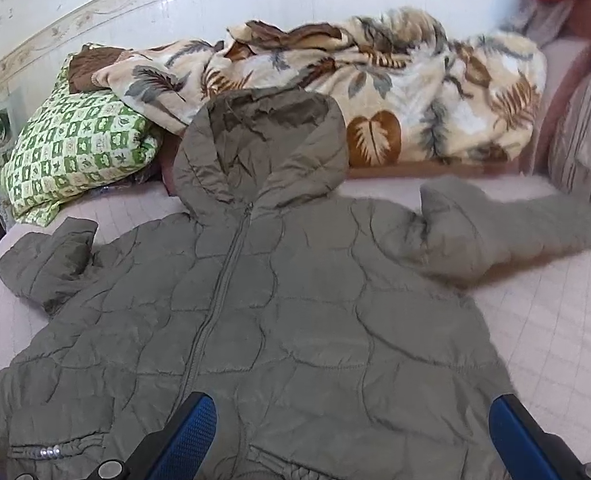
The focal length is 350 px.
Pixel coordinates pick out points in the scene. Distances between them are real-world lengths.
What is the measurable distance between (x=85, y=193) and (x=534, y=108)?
1.05m

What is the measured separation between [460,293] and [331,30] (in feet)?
2.10

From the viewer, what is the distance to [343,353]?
0.889 feet

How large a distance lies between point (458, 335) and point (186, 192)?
0.45m

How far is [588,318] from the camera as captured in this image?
0.940 ft

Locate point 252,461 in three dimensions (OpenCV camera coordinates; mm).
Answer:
(-33, 141, 196)

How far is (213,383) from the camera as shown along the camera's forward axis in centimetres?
26.1

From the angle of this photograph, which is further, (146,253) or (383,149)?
(383,149)

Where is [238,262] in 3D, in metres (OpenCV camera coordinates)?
(-0.070, 0.026, 0.430)

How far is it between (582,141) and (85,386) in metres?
0.86

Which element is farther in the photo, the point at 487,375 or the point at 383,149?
the point at 383,149

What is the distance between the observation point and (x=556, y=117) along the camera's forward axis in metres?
0.59

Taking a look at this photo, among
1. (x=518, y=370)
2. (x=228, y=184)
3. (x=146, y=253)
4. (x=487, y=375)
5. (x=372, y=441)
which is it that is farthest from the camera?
(x=228, y=184)

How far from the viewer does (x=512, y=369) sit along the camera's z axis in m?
0.26

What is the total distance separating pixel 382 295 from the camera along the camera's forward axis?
336 millimetres

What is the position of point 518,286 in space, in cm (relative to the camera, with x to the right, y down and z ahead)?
(25.9, 4.8, 35.3)

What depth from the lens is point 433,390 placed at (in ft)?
0.73

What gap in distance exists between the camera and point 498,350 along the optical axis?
0.28 metres

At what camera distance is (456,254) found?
1.064 feet

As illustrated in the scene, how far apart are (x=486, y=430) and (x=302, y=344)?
162 millimetres

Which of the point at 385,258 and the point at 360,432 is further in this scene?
the point at 385,258

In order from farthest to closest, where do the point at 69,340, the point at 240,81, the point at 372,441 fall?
the point at 240,81
the point at 69,340
the point at 372,441

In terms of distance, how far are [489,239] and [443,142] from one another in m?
0.34
